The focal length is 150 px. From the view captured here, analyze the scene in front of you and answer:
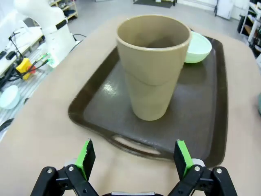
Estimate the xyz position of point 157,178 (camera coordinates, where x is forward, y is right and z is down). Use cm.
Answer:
(20.7, 3.9, 12.0)

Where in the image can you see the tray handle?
(134, 146)

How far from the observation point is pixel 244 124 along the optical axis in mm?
247

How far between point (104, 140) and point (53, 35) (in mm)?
490

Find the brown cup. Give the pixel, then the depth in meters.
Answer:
[153, 69], 0.151 meters

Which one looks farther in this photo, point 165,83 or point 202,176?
point 165,83

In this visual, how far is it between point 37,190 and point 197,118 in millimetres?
269

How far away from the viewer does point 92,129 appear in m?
0.241

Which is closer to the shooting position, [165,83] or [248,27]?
[165,83]

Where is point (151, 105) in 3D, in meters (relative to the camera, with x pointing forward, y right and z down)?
(0.217, 0.029, 0.005)

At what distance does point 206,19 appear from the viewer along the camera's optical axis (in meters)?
2.479

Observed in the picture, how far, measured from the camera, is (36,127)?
0.894 feet

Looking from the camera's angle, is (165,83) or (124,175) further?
(124,175)

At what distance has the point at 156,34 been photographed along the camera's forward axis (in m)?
0.188

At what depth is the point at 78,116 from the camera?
0.272 meters

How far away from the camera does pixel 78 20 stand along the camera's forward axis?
2.632 metres

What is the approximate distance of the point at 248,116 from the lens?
0.256 m

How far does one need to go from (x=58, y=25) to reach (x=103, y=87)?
1.244ft

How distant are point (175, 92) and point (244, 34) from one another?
3139mm
